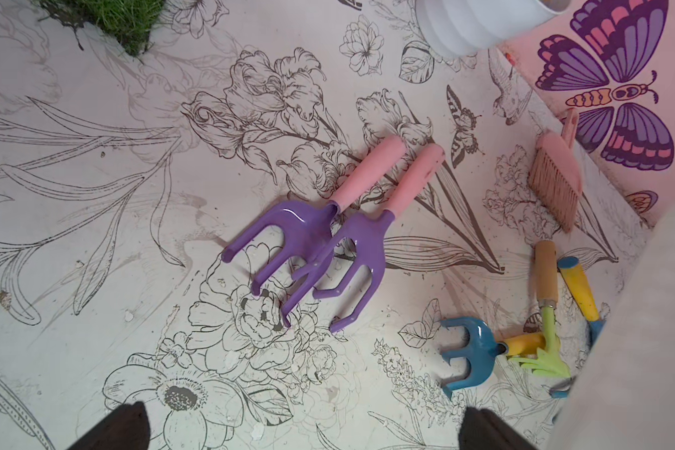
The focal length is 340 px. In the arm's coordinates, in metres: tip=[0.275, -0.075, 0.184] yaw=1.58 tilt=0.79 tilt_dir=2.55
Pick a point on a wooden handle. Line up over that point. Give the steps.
Wooden handle: at (547, 293)
Going straight down, the gripper lands at: (188, 343)
Offset right in the image ≈ 0.427 m
Offset up in the image ≈ 0.031 m
Image right, in the arm's axes = (cos(yaw), sin(yaw)) = (cos(1.58), sin(1.58)) = (-0.009, 1.000)
Image up, in the arm's axes = (-sin(yaw), cos(yaw)) = (-1.000, -0.009)
Move = offset right * image right + offset up * image up = 0.427 * (-0.009, 1.000) + 0.031 * (-1.000, -0.009) = (-0.035, 0.427) m
New position = tip + move = (0.275, -0.075) + (-0.035, 0.427) = (0.240, 0.352) m
Length of the move = sqrt((-0.035)^2 + 0.427^2) = 0.428 m
Already lined up (within 0.02 m)? 0.428 >= 0.02, so no
